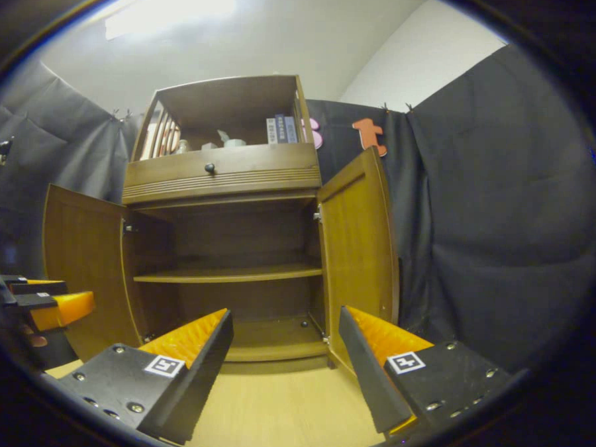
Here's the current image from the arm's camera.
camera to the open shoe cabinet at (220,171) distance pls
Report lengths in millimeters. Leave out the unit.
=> 516
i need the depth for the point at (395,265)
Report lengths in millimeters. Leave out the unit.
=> 260
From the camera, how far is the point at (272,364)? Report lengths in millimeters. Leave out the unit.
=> 572
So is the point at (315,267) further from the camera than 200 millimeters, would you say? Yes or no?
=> Yes.
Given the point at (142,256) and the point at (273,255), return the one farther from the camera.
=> point at (273,255)
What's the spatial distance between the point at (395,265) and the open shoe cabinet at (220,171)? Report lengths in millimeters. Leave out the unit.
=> 474
